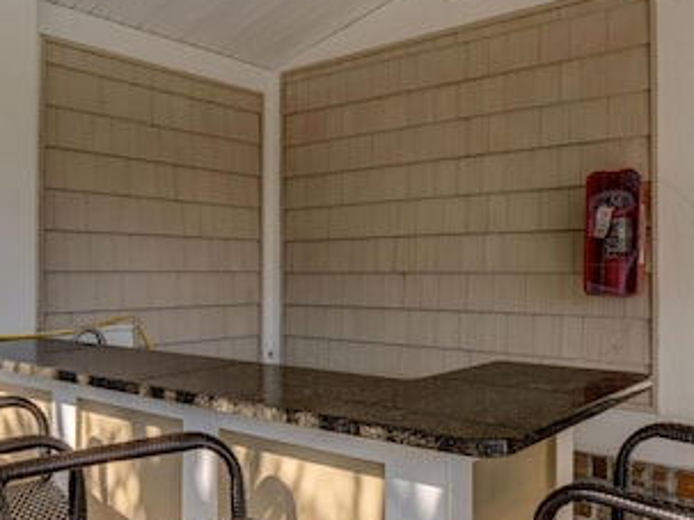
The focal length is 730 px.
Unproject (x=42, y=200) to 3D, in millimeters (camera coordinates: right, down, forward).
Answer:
(-1487, -289, 3550)

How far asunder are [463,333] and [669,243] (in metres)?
1.18

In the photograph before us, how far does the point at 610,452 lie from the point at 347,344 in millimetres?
1667

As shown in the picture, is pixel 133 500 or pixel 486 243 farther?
pixel 486 243

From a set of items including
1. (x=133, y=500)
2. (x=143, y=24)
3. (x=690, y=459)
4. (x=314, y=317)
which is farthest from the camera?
(x=314, y=317)

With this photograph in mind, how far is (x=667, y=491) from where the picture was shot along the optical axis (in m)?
3.30

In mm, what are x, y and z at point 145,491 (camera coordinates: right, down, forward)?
(-576, 661, 2068)

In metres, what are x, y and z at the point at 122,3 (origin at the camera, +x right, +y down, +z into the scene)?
(-1.14, -1.30, 3.74)

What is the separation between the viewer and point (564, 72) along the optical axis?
12.0 ft

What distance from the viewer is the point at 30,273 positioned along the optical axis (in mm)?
3381

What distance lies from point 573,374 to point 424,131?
8.14ft

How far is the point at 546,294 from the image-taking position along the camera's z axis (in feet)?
12.2

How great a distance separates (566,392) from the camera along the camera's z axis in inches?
65.9

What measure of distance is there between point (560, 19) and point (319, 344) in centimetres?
232

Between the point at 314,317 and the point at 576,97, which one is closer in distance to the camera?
the point at 576,97

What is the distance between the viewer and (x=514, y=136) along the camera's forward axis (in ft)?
12.6

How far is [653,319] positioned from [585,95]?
3.67ft

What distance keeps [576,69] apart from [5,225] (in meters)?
2.79

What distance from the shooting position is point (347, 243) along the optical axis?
4523 mm

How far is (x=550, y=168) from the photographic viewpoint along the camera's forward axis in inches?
146

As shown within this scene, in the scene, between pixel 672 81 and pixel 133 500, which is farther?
pixel 672 81

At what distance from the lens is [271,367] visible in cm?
202

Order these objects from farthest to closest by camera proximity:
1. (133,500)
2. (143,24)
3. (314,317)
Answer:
1. (314,317)
2. (143,24)
3. (133,500)
